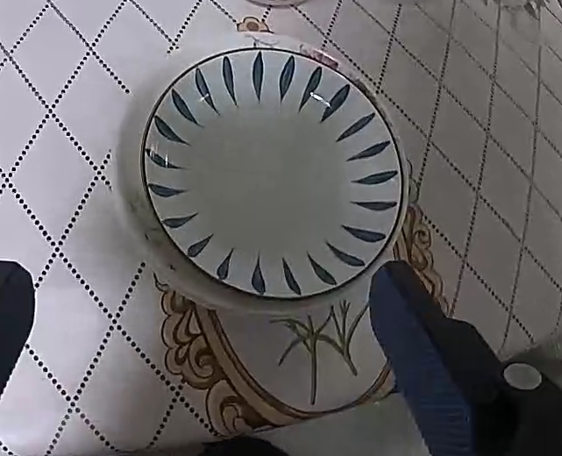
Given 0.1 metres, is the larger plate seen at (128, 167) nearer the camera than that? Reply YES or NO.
NO.
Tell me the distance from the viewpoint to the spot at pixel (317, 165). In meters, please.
0.391 metres.
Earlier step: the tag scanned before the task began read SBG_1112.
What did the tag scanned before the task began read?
SBG_1112
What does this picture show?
A round plate with blue leaf-like marks sits on a patterned tablecloth, with dark gripper fingers at the edges of the view.
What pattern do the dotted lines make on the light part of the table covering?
The dotted lines cross to make a diamond lattice.
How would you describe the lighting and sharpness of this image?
Dim and slightly blurry
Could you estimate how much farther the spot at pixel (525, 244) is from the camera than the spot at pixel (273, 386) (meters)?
My estimate is 0.088 metres.
